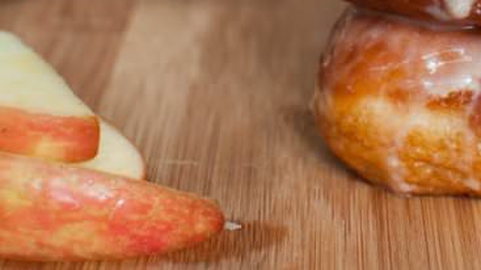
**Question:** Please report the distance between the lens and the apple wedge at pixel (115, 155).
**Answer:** approx. 0.382 m

